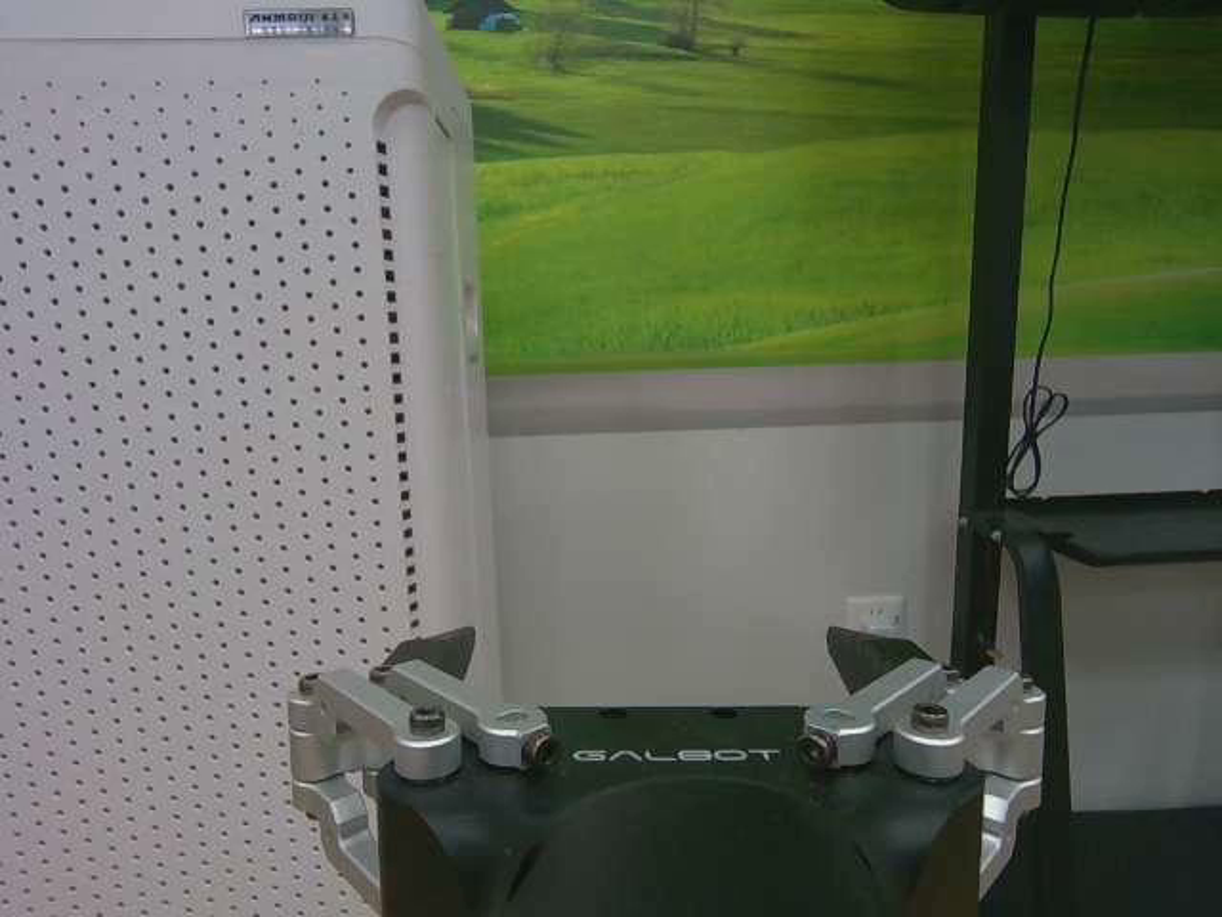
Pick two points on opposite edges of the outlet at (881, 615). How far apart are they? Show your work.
Real size ≈ 8.9 cm
Opposite edges: (846, 615), (905, 615)
Size in pixels = 905 − 846 = 59 px
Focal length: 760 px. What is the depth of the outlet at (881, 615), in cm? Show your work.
Depth = focal length × real size / size in pixels = 760 × 8.9 / 59 = 114.6 cm
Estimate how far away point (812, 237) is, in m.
1.027
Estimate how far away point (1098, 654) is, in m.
1.142
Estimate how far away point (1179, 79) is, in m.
1.000
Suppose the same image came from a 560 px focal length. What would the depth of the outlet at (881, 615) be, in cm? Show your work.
Depth = focal length × real size / size in pixels = 560 × 8.9 / 59 = 84.5 cm
